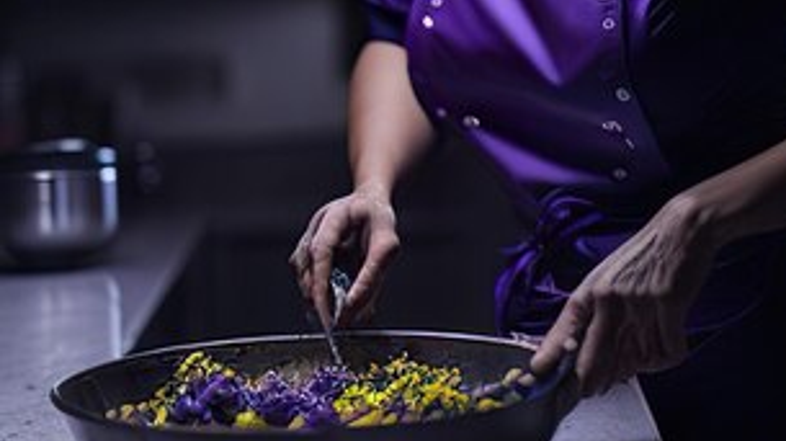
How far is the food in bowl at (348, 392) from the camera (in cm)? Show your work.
Endpoints: (153, 392), (535, 392)
Actual span ≈ 21.6 cm
Apparent span = 535 - 153 = 382 px
Focal length ≈ 1720 px
Depth = focal length * actual span / apparent span = 1720 * 21.6 / 382 = 97.3 cm
